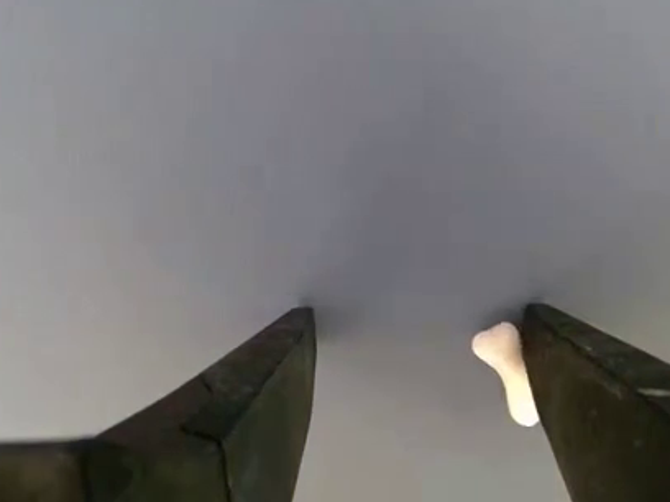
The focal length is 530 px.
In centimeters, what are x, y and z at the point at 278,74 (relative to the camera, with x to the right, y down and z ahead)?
(-0.9, -2.9, 8.8)

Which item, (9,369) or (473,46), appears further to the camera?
(9,369)

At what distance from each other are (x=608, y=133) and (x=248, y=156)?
0.062 m

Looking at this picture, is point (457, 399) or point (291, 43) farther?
point (457, 399)

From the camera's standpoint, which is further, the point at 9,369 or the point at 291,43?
the point at 9,369

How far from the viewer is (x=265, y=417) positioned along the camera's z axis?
0.250 ft

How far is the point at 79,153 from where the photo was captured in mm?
98

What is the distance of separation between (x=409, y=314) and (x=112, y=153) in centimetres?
6.3

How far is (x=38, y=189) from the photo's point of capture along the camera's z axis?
0.334ft

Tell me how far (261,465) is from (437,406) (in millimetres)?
54

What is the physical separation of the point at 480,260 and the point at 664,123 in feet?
0.127

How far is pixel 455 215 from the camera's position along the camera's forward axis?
96mm

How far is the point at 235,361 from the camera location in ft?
0.267

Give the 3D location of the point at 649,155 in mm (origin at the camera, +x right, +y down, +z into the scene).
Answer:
(54, -16, 88)

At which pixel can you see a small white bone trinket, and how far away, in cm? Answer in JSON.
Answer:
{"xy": [504, 371], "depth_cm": 11.1}

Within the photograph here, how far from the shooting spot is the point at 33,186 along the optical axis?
10.2 centimetres

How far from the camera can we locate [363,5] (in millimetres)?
81

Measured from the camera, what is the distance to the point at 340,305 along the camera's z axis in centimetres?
10.8
